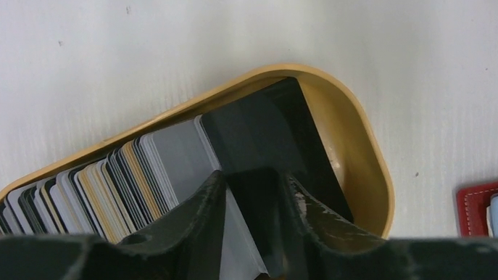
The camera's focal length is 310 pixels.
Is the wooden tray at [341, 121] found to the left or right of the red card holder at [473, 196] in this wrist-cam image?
left
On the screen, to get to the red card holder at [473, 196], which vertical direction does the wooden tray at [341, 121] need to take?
down
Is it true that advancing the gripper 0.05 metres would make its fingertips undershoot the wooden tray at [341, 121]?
no
